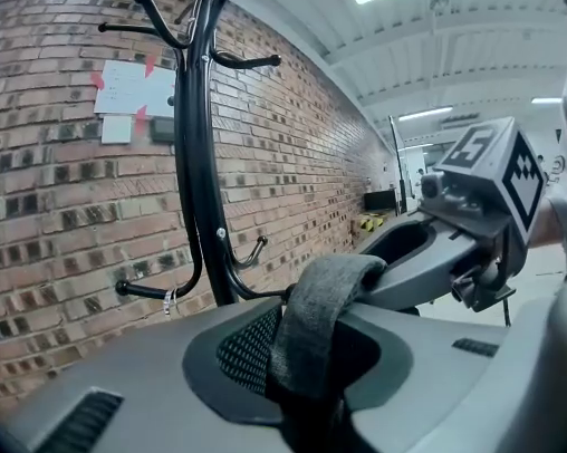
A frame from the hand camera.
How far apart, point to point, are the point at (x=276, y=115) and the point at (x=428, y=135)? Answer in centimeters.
about 377.4 cm
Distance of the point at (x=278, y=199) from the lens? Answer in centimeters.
about 86.2 cm
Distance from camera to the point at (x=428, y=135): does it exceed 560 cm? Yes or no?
no
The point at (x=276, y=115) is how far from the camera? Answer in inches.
about 33.1 in
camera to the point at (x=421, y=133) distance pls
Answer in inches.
about 102.7 in
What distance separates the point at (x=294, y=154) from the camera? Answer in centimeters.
about 96.1 cm
